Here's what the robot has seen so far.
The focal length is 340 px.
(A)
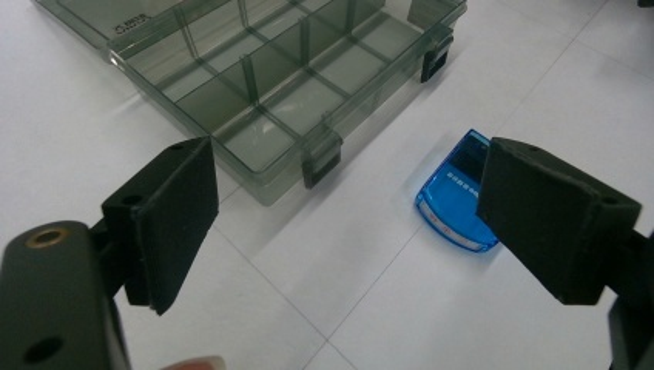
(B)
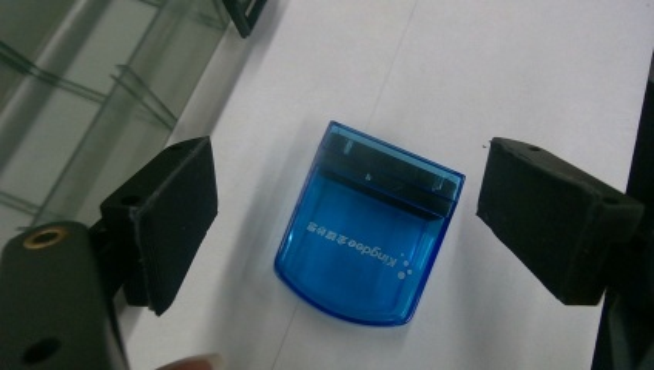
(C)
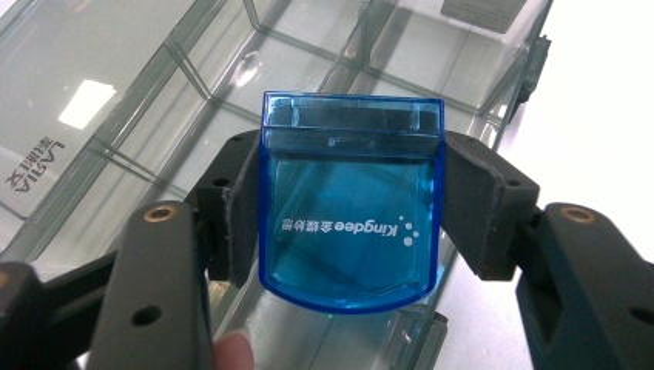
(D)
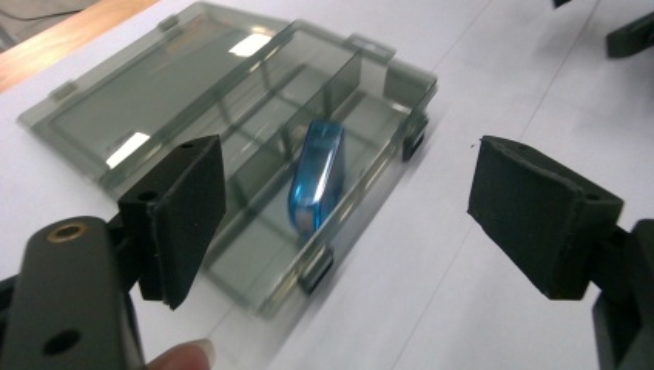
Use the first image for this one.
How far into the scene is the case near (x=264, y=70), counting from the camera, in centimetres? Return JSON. {"answer_cm": 21.0}
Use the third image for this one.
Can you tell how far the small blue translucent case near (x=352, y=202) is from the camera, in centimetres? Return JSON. {"answer_cm": 8.5}
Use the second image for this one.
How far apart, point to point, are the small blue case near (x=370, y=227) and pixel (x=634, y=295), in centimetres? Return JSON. {"answer_cm": 6.4}
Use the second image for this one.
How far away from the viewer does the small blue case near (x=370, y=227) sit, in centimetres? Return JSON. {"answer_cm": 10.9}
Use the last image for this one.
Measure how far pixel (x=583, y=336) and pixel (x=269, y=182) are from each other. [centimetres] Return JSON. {"answer_cm": 21.2}
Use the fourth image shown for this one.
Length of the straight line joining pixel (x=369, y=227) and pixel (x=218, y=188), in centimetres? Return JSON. {"answer_cm": 13.9}
